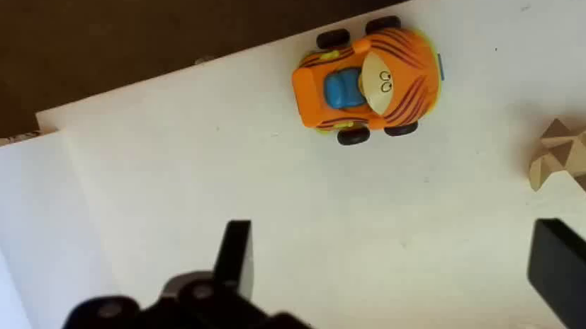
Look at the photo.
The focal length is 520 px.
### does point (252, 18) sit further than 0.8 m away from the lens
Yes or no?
Yes.

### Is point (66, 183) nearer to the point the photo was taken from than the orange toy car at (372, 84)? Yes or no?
No.

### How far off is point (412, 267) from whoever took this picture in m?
It's roughly 0.491 m from the lens.

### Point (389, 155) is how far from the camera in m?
Depth: 0.469 m.

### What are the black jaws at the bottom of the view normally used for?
Gripping and picking things up

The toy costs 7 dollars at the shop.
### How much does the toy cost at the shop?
7 dollars

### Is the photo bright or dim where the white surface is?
Bright, almost washed out

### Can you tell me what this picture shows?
An orange toy car with a cartoon face sits on a white surface, with a tan faceted object partly visible at the right.

